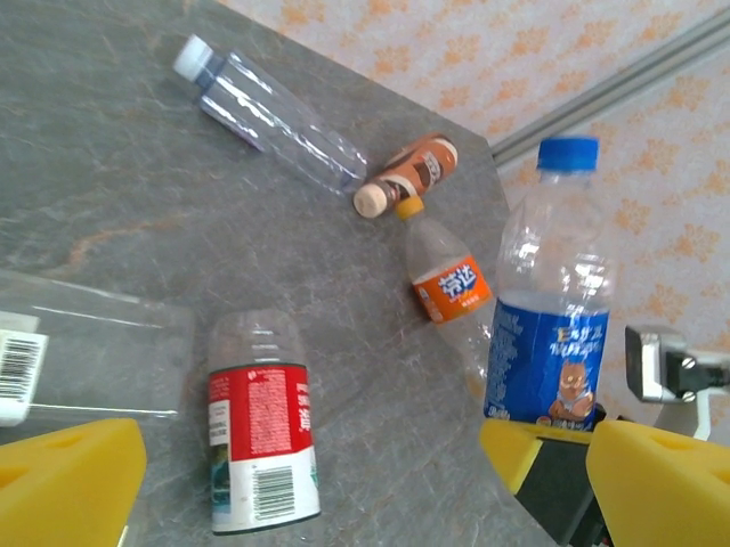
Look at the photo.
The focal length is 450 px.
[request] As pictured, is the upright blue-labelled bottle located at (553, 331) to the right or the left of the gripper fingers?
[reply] Right
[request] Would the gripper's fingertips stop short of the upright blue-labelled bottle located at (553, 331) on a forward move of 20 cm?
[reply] Nope
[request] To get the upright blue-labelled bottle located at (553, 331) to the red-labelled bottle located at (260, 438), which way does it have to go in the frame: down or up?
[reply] Down
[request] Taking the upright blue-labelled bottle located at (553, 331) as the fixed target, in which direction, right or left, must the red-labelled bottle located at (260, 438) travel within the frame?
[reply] Right
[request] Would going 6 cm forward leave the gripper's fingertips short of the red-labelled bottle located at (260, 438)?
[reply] Yep
